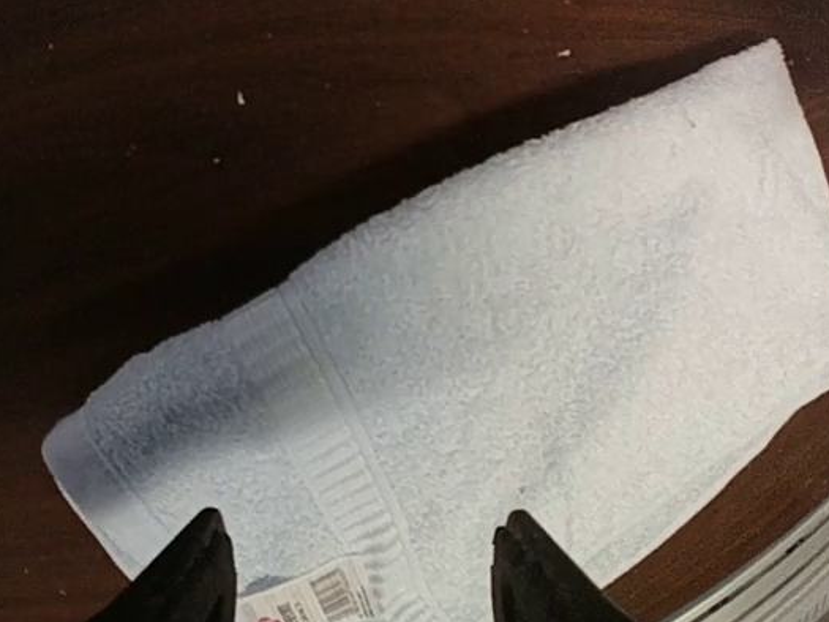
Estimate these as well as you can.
In the camera picture, the vertical way to aim at the small white label is down.
For the fingertips to be even with the small white label, the arm must advance 3.7 centimetres.
The remaining forward travel before the fingers are even with the towel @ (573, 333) is 8.2 centimetres.
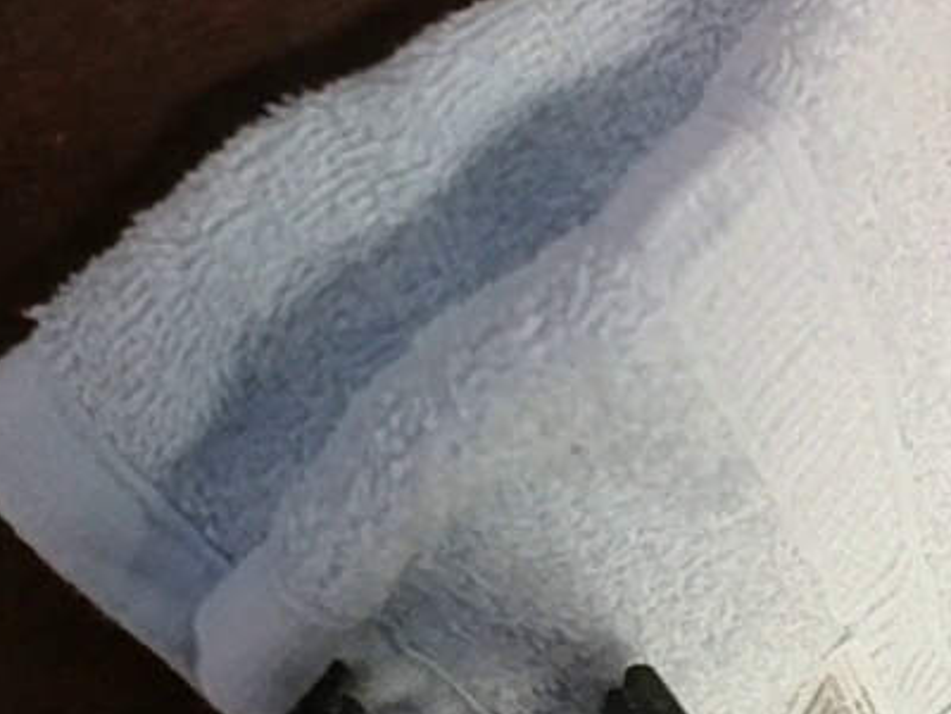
In the camera picture, the vertical way to aim at the towel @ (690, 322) is up.
For the fingertips to be even with the towel, the arm must advance 1.5 centimetres.
